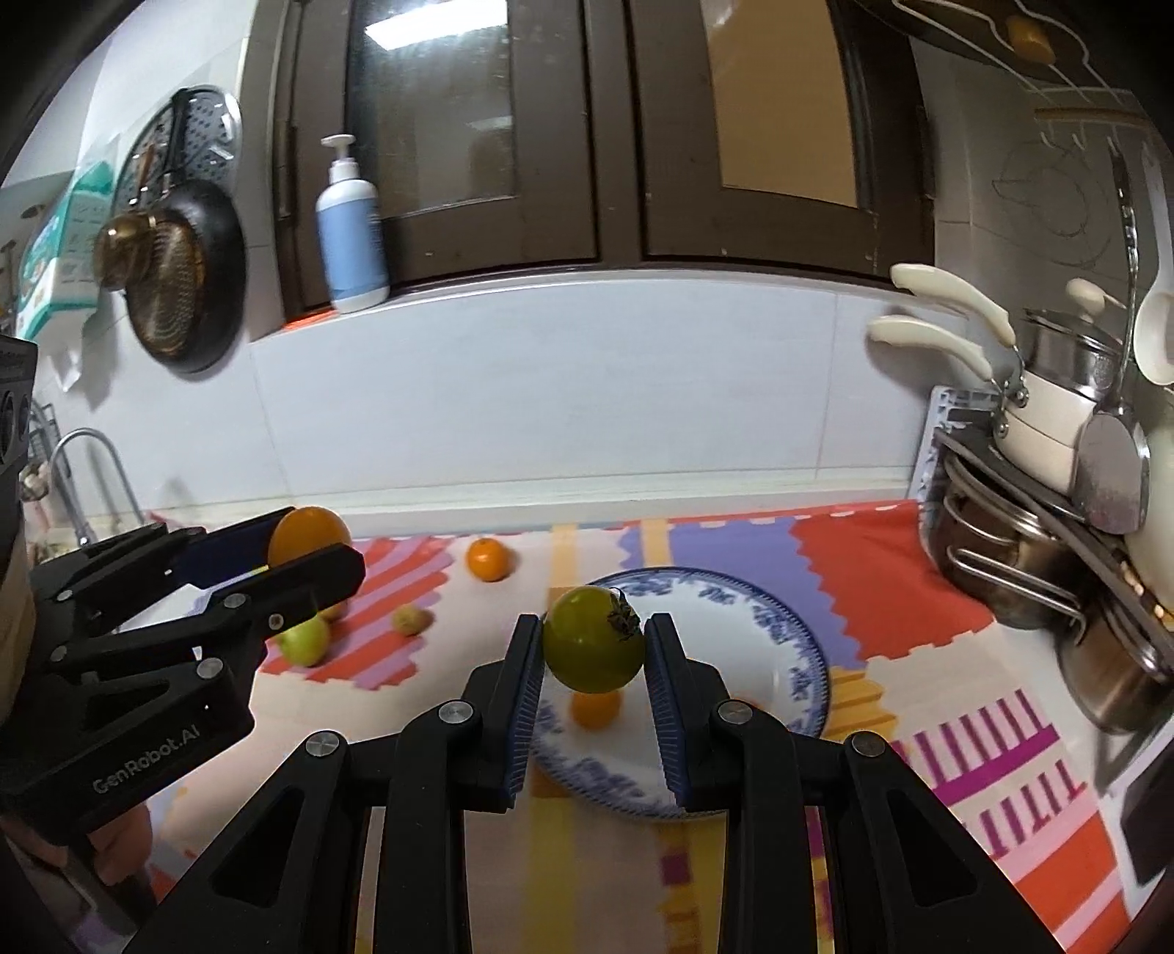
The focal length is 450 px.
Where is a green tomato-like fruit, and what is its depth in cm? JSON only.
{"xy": [593, 641], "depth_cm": 10.6}
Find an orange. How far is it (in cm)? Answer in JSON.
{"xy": [593, 710], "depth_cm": 25.5}
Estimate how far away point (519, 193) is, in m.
0.357
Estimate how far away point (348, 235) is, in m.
0.316
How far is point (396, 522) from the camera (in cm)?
44.5
